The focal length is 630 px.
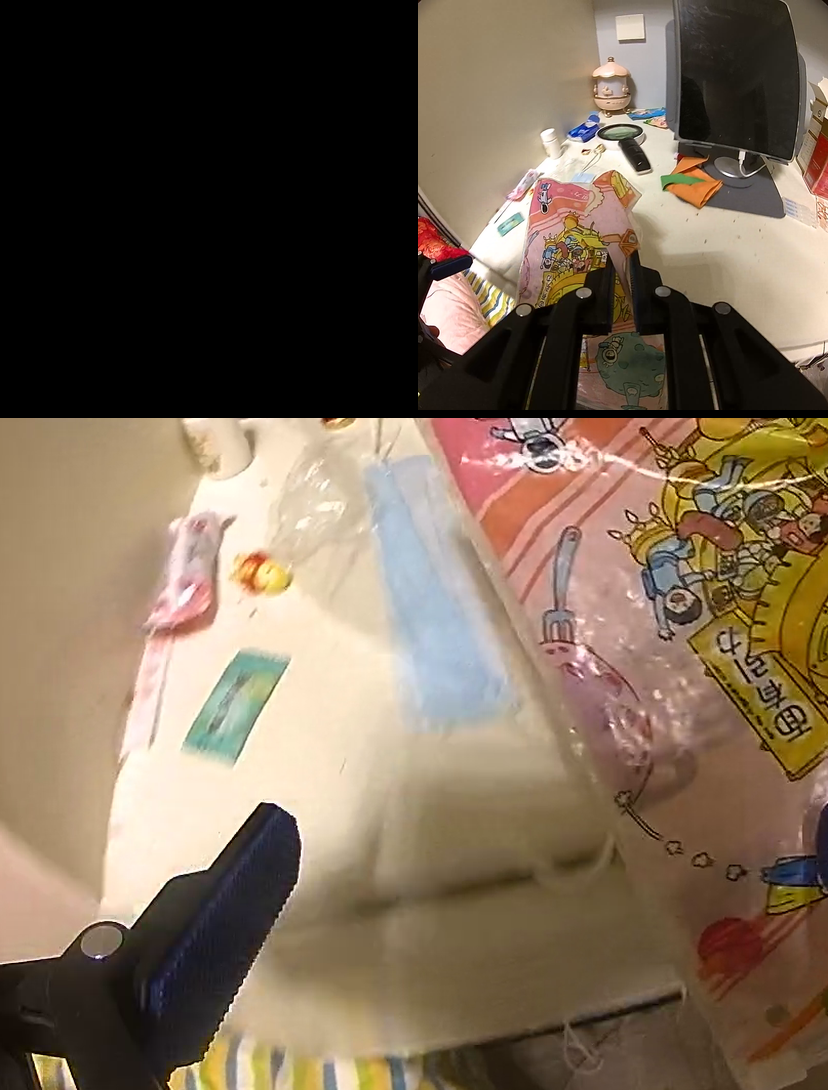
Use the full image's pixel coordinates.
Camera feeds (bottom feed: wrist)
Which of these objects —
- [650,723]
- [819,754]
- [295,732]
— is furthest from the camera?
[295,732]

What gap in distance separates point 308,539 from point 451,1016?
21.3 cm

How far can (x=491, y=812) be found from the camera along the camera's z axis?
7.31 inches

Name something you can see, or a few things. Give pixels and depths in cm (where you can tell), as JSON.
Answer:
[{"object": "cartoon bag", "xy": [817, 620], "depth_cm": 11.8}, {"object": "crinkled clear wrapper", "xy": [320, 507]}, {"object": "small pink packet", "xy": [182, 569], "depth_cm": 26.7}, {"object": "teal card", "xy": [238, 702], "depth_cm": 23.2}, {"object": "pale blue face mask", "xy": [438, 589], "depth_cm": 23.8}]

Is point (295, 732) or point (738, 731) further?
point (295, 732)

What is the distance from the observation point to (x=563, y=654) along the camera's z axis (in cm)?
14.1

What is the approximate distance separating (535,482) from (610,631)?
4.3 centimetres

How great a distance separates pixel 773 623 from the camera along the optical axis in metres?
0.123

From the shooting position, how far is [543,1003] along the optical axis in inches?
6.50

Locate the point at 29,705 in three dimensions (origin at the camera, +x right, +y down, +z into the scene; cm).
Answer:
(-12.8, -0.8, 17.9)

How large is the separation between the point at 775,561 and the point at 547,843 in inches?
3.91

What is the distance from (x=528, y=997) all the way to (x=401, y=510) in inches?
8.34

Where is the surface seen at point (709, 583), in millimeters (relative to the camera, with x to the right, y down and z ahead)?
(68, -38, 131)

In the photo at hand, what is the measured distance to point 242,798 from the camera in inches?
8.25

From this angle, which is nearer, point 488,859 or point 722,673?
point 722,673

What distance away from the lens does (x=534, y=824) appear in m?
0.180

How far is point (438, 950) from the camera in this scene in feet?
0.593

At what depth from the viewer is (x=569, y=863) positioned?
179mm
